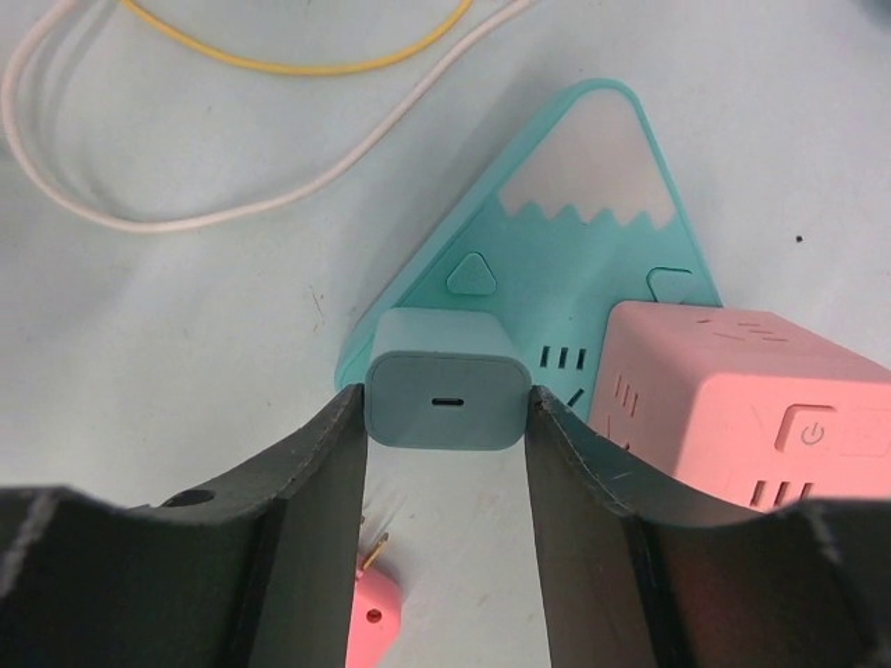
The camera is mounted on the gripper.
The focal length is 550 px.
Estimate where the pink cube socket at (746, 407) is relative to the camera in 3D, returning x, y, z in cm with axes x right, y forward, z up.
(6.9, 12.7, -1.6)
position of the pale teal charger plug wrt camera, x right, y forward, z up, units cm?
(-0.1, 13.7, -1.0)
